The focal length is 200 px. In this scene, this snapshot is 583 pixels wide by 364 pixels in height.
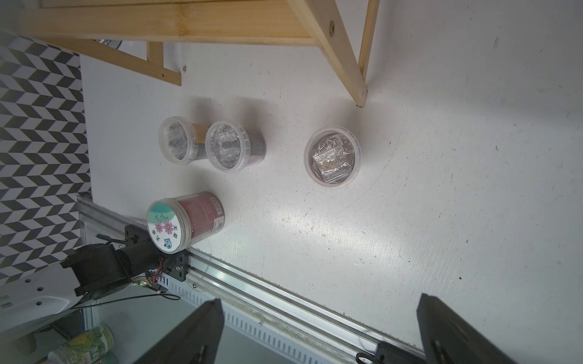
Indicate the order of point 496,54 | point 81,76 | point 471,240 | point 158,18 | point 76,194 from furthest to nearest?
1. point 76,194
2. point 81,76
3. point 471,240
4. point 496,54
5. point 158,18

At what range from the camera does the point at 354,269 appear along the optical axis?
0.31 meters

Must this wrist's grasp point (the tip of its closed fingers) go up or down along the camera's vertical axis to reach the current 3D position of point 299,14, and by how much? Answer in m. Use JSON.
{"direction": "up", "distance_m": 0.126}

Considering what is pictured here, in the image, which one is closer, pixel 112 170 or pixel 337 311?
pixel 337 311

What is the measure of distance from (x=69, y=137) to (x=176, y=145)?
41.8 cm

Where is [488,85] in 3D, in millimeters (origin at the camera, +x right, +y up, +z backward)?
(200, 110, -226)

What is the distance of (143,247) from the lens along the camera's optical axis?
41.7 cm

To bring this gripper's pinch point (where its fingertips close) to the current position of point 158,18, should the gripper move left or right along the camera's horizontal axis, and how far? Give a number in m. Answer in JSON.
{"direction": "left", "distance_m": 0.112}

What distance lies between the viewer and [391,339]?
30.8cm

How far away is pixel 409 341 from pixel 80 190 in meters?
0.81

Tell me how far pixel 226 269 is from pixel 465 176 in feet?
1.36

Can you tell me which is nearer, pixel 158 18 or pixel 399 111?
pixel 158 18

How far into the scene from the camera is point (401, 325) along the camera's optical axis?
11.85 inches

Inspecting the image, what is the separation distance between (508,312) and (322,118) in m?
0.33

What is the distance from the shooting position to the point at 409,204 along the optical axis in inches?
10.73

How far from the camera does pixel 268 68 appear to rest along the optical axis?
1.017ft

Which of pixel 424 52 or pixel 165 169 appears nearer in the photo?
pixel 424 52

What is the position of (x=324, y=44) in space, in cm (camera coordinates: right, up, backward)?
(1.0, 7.8, -11.6)

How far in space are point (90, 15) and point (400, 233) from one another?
38.6 centimetres

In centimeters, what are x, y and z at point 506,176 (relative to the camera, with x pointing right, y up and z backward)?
(22.7, 1.7, -23.3)

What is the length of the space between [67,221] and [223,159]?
1.831ft

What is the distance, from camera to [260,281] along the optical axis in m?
0.38

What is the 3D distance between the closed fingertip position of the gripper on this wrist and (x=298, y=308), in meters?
0.29

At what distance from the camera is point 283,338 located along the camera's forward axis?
0.37 m

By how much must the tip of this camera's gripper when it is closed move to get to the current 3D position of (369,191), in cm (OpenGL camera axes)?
(8.6, 4.9, -19.2)

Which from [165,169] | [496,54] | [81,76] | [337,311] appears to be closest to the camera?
[496,54]

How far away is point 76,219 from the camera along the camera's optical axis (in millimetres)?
537
